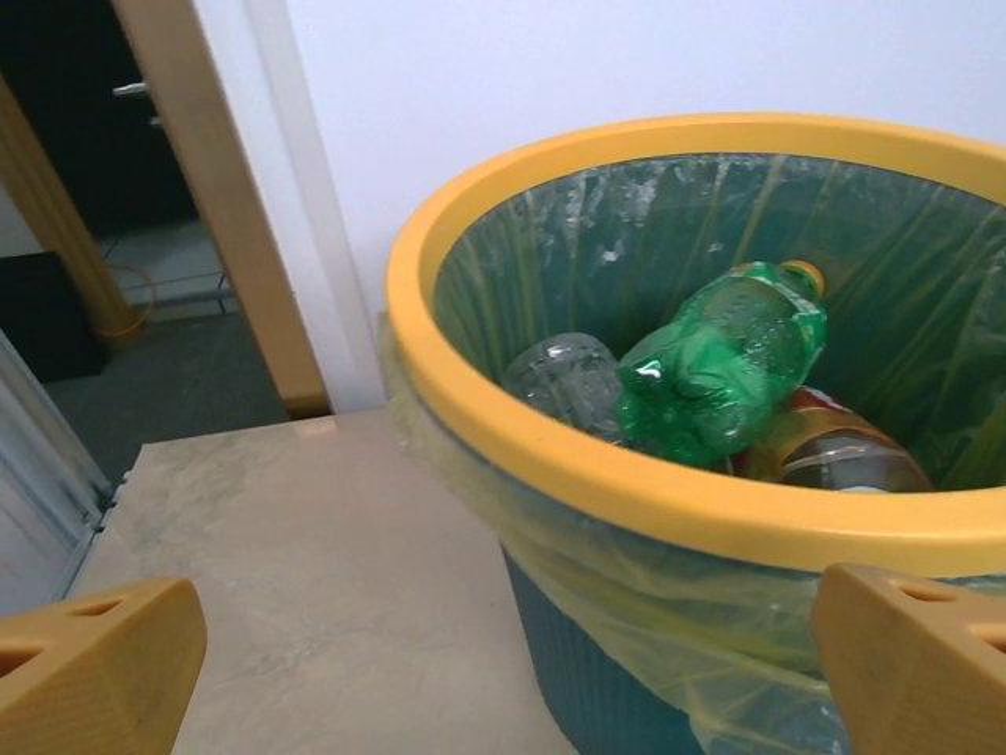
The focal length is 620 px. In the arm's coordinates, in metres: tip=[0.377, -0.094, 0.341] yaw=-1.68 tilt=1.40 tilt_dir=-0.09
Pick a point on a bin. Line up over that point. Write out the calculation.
Bin: at (472, 392)
Spot straight below the gripper: below the image
Gap right in the image ≈ -0.009 m
Gap up in the image ≈ 0.075 m
Image right, in the arm's axes = (cos(yaw), sin(yaw)) = (cos(-1.68), sin(-1.68)) = (-0.109, -0.994)
Image up, in the arm's axes = (-sin(yaw), cos(yaw)) = (0.994, -0.109)
Move = gap right * image right + gap up * image up = -0.009 * (-0.109, -0.994) + 0.075 * (0.994, -0.109) = (0.076, 0.001) m
Goal = tip + move = (0.377, -0.094) + (0.076, 0.001) = (0.453, -0.093) m
Length of the move = sqrt(0.076^2 + 0.001^2) = 0.076 m
Lined up before moving (within 0.02 m)? 0.076 >= 0.02, so no
